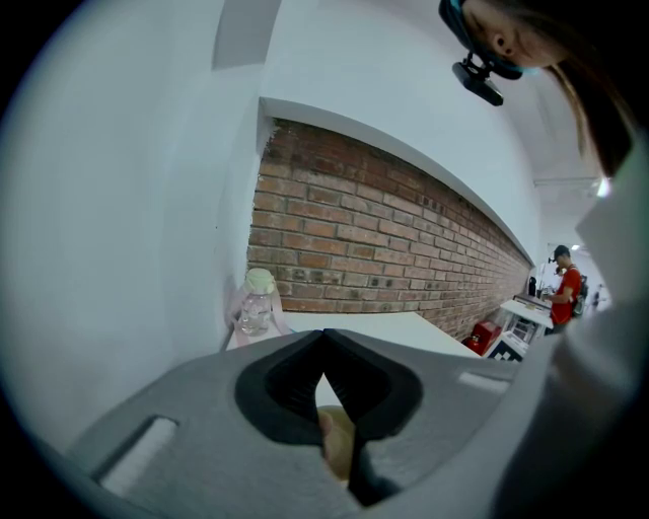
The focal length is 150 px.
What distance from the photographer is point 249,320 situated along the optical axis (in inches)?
14.48

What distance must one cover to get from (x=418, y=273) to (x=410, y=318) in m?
0.23

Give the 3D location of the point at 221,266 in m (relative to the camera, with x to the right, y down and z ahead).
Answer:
(-0.246, 0.020, 0.328)

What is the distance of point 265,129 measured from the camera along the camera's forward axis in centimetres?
39.7

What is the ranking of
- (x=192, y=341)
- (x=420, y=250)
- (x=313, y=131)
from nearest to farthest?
(x=192, y=341)
(x=313, y=131)
(x=420, y=250)

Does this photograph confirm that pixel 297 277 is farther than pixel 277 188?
Yes

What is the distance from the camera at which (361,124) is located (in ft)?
1.19

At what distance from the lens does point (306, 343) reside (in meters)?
0.09

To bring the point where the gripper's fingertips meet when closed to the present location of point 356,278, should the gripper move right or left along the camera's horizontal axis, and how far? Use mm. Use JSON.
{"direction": "right", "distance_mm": 124}

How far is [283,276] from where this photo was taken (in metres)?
0.53

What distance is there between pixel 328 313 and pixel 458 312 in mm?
1045

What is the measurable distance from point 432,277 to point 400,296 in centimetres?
24.0

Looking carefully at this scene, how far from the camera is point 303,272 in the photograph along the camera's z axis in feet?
1.79

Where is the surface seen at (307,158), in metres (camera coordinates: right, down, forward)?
(-0.057, -0.351, 0.482)

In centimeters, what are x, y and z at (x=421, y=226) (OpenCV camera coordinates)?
(46.6, -15.0, 65.1)

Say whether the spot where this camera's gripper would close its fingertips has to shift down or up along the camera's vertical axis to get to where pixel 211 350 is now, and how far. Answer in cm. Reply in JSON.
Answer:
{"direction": "down", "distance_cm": 19.4}

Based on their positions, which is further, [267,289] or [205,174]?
[267,289]

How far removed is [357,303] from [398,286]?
21.8 centimetres

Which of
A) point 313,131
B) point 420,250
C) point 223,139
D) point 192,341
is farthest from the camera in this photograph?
point 420,250

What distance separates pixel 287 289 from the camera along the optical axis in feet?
1.78

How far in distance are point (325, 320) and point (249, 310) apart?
28.3 centimetres

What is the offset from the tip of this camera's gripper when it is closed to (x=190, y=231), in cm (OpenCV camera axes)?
(-29.7, -11.0, 15.6)

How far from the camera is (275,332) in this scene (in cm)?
41.6

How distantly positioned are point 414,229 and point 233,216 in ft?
2.34

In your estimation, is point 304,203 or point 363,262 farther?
point 363,262

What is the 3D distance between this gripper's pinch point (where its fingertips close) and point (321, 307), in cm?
50.1

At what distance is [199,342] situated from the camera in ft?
1.00
